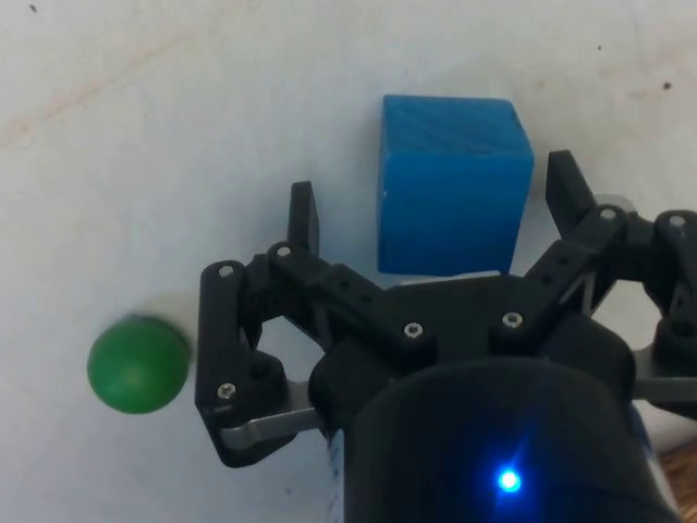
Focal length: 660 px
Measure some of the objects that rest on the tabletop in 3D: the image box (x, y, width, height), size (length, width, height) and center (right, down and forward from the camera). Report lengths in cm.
- blue wooden cube: [378, 95, 156, 181], [4.7, 4.7, 5.5], [3.4, -3.0, 24.3] cm
- green ball: [87, 316, 102, 98], [4.0, 2.9, 4.1], [-9.4, 4.4, 30.5] cm

